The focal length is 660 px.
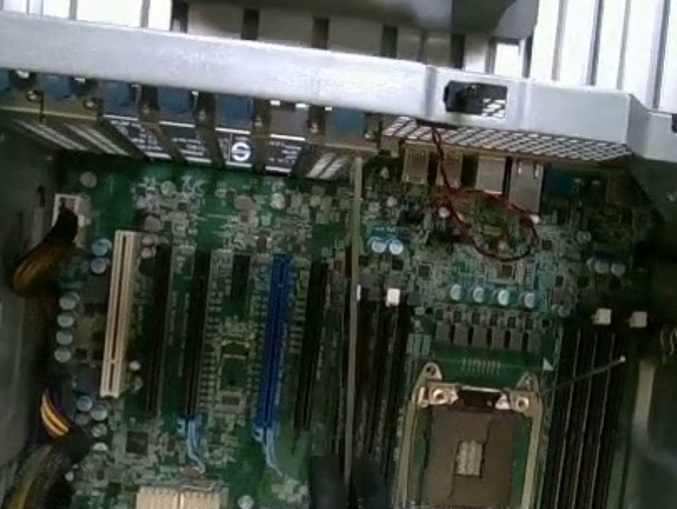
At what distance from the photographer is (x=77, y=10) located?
0.355 metres

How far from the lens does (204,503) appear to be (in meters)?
0.341

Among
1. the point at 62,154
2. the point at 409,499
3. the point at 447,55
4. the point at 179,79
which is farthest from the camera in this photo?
the point at 447,55

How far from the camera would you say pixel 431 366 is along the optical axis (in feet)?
1.187

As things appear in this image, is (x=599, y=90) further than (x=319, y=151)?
No

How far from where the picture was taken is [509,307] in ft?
1.207

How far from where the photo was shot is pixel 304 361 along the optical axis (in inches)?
13.85

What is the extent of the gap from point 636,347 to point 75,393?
12.15 inches

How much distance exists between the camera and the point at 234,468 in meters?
0.350

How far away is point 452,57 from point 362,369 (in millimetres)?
184

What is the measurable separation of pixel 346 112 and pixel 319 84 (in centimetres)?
3.7

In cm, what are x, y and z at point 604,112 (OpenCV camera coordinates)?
(8.3, -4.4, 21.5)

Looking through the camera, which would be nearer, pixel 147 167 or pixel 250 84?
pixel 250 84

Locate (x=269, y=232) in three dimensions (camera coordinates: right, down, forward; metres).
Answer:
(-0.037, -0.011, 0.353)

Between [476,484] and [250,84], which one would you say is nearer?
[250,84]

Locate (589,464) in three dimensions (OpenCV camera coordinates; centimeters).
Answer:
(14.2, 11.9, 37.5)

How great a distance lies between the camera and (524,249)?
1.212 feet

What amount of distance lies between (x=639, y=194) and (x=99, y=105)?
0.293m

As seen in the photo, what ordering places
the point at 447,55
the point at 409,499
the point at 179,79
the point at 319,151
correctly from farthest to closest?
1. the point at 447,55
2. the point at 409,499
3. the point at 319,151
4. the point at 179,79

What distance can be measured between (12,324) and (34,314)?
2.7 centimetres

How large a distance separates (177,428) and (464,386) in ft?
0.513

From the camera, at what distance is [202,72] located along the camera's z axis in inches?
7.78

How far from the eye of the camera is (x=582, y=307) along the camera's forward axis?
0.373 m
